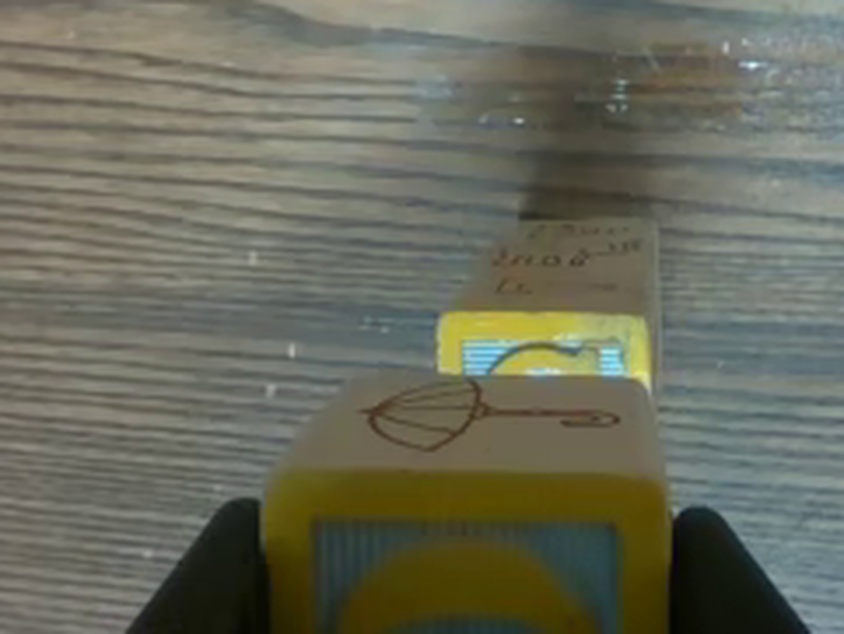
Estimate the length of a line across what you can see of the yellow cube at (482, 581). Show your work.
Real span ≈ 2.9 cm
Edges: (271, 581), (667, 581)
Span in the image = 667 - 271 = 396 px
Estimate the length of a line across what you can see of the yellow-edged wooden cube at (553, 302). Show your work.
Real span ≈ 2.9 cm
Edges: (457, 302), (656, 302)
Span in the image = 656 - 457 = 199 px
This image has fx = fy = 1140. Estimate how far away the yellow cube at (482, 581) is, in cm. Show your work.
Distance = focal length * real span / span in the image = 1140 * 2.9 / 396 = 8.3 cm
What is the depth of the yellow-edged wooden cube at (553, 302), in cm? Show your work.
Distance = focal length * real span / span in the image = 1140 * 2.9 / 199 = 16.6 cm
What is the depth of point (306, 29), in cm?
25.0
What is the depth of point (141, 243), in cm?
25.9
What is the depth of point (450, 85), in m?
0.25
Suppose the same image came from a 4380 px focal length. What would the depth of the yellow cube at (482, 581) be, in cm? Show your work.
Distance = focal length * real span / span in the image = 4380 * 2.9 / 396 = 32.1 cm
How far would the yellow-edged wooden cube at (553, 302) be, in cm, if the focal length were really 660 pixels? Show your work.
Distance = focal length * real span / span in the image = 660 * 2.9 / 199 = 9.6 cm
